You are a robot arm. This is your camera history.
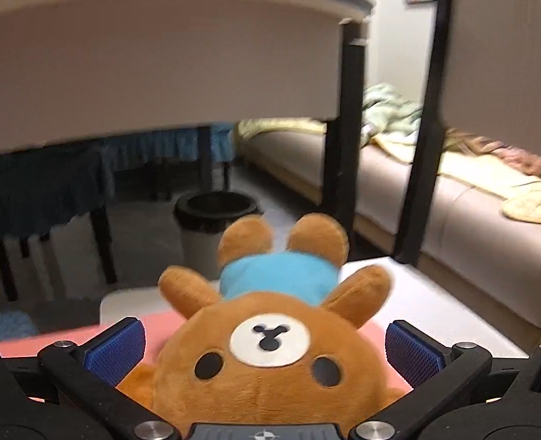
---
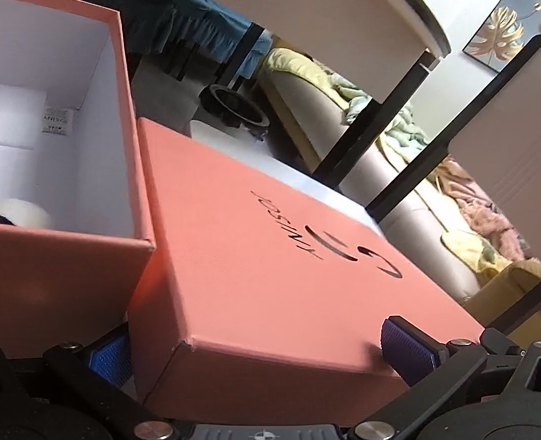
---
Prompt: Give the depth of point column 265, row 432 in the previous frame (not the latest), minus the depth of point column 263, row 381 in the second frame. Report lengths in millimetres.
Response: -45 mm.

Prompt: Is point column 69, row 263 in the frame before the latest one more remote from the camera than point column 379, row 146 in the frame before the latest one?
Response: Yes.

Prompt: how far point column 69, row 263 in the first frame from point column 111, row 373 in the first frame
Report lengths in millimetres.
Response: 1450 mm.

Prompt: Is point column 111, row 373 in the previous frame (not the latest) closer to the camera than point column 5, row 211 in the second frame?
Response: Yes.

